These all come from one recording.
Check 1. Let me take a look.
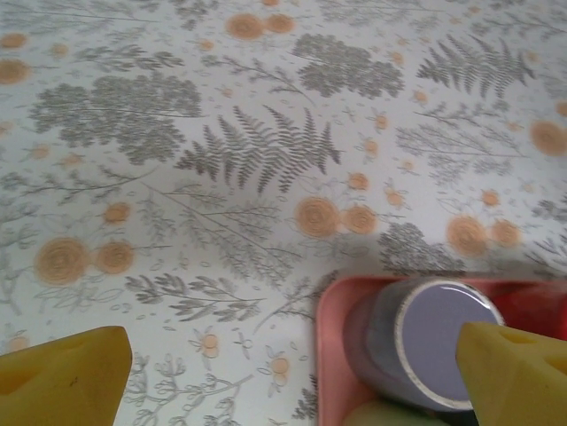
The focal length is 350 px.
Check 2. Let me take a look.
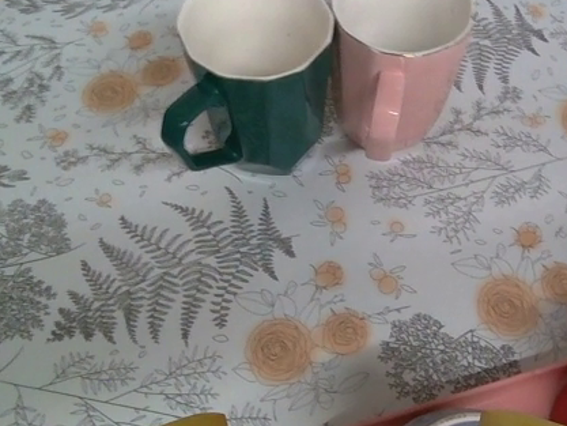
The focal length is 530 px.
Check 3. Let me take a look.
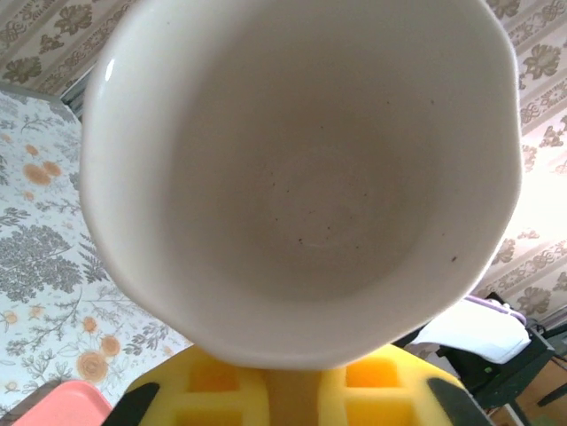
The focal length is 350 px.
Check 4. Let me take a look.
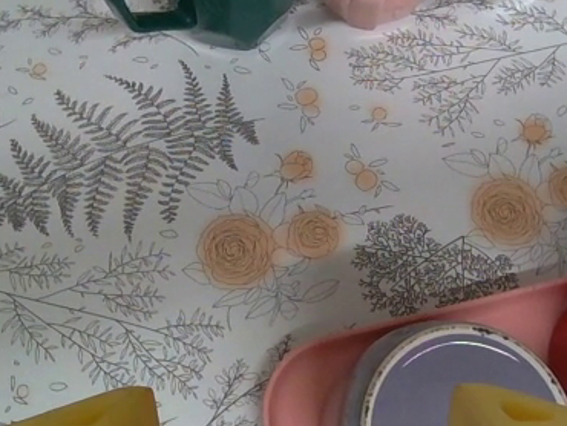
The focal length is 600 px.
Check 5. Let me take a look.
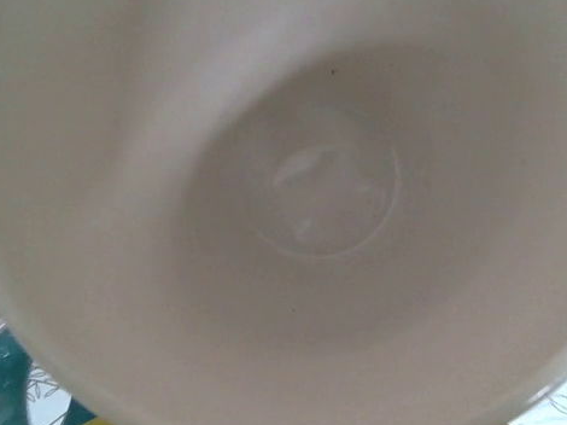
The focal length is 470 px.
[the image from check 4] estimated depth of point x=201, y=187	323 millimeters
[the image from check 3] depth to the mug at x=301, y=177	126 millimeters
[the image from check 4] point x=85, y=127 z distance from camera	335 millimeters
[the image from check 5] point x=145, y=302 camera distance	74 millimeters
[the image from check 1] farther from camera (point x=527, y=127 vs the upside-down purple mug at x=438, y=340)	Point x=527, y=127
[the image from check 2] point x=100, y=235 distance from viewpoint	363 millimeters
